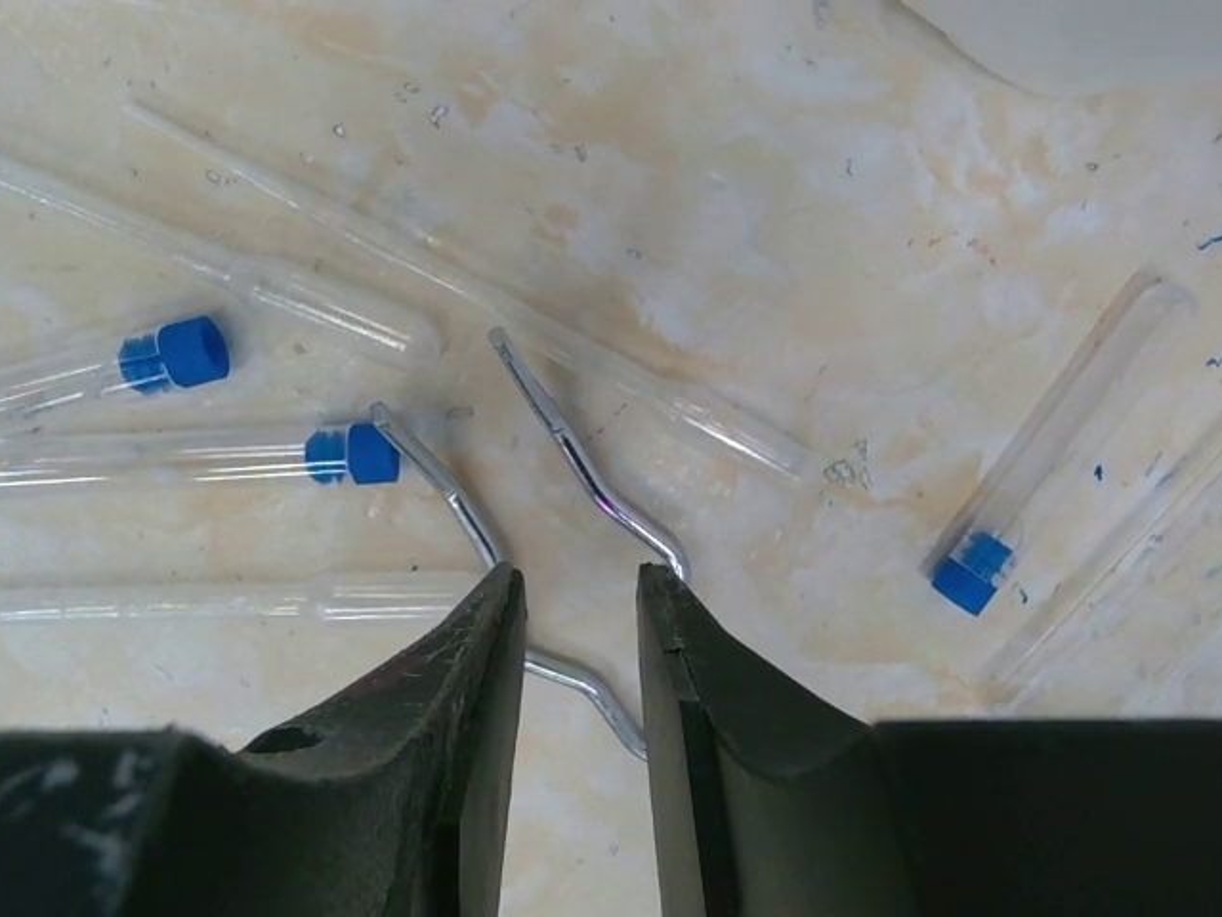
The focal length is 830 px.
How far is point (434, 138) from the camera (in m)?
0.160
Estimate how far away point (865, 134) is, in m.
0.168
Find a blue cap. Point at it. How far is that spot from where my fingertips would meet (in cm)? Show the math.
Where the fingertips would meet: at (583, 578), depth ≈ 14.9 cm
Blue cap: at (967, 581), depth ≈ 18.6 cm
Forward = object depth − fingertip depth = 18.6 − 14.9 = 3.7 cm
Right of the fingertips ≈ 8.6 cm
Down from the fingertips ≈ 0.6 cm
Distance = √(forward² + right² + down²) = √(3.7² + 8.6² + 0.6²) = 9.4 cm
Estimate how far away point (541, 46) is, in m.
0.158
